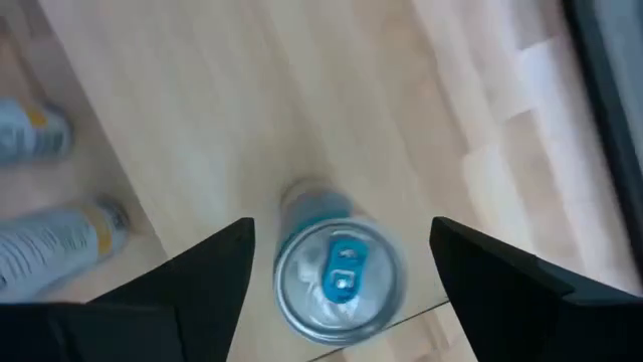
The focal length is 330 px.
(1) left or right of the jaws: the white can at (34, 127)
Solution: left
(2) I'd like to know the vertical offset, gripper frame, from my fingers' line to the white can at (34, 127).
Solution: up by 0.9 centimetres
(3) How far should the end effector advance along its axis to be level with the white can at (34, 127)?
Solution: 13.3 centimetres
